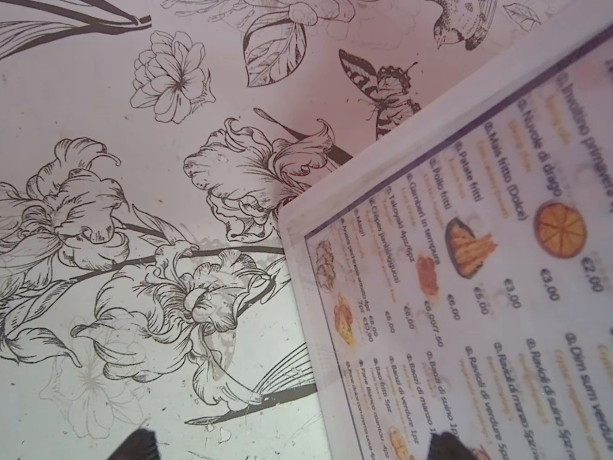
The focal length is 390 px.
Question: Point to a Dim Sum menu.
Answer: (599, 283)

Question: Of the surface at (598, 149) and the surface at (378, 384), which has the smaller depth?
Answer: The surface at (598, 149)

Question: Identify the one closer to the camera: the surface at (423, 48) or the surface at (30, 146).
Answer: The surface at (30, 146)

